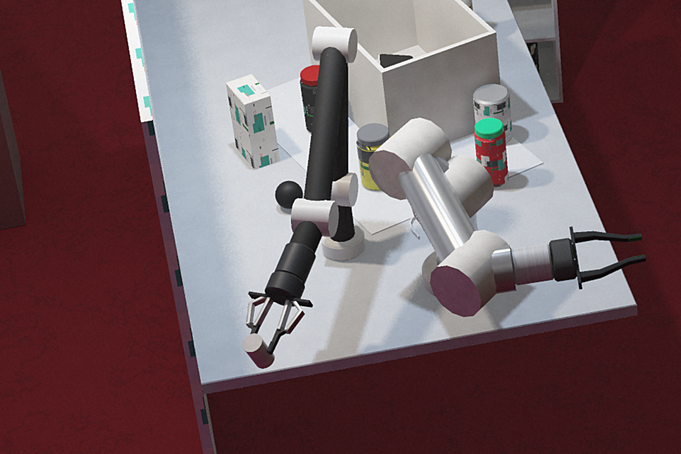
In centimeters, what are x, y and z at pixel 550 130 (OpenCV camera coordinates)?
(43.2, -19.8, 498.5)

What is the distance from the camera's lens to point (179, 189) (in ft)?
16.262

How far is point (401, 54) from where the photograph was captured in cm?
515.5

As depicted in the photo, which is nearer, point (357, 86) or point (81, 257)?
point (357, 86)

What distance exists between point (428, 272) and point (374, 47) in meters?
0.822

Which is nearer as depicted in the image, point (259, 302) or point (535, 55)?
point (259, 302)

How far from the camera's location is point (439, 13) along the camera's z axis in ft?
16.786

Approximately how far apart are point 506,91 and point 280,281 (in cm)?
85.7

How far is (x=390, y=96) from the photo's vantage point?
485.8 centimetres

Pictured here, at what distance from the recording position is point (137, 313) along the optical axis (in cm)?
609.0

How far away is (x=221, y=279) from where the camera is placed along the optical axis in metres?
4.695

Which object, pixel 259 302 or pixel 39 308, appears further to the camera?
pixel 39 308

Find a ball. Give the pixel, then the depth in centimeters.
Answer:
(288, 194), 482.2 centimeters

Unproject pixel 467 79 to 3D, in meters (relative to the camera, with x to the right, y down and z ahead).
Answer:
(0.257, -0.299, 4.924)

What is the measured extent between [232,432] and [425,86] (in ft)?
3.881

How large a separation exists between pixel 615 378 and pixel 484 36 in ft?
3.768

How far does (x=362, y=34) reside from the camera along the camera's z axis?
5218 millimetres

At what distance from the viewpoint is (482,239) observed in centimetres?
428.2

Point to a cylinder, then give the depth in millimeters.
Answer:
[257,351], 4228 millimeters
